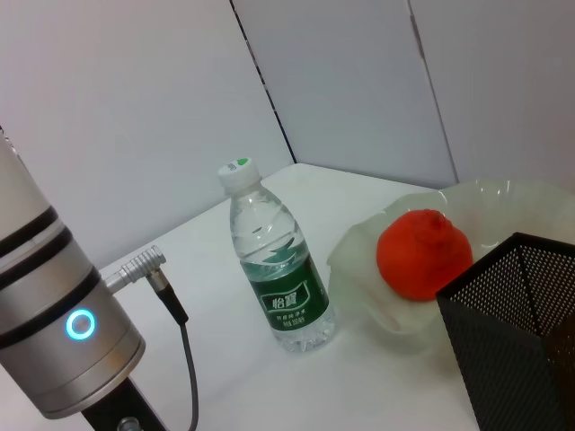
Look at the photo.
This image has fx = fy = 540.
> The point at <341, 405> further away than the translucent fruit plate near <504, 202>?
no
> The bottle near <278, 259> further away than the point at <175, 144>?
no
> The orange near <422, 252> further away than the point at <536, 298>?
yes
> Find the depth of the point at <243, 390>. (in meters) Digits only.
0.474
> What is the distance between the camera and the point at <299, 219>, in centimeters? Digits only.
76.6
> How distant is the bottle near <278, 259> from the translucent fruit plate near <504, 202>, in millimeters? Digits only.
227
